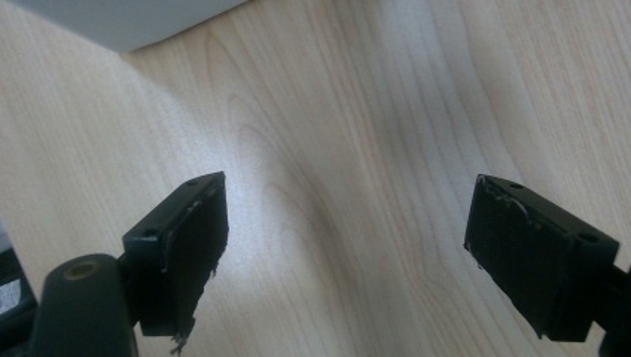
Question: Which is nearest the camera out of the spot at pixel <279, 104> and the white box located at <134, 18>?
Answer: The white box located at <134, 18>

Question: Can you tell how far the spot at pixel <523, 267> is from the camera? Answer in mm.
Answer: 77 millimeters

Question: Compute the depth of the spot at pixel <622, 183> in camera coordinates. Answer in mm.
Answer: 154 millimeters

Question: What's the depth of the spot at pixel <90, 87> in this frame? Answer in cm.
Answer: 15.1 centimeters

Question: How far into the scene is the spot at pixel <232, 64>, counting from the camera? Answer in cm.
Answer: 15.1 centimeters

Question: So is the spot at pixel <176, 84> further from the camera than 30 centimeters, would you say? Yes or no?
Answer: No

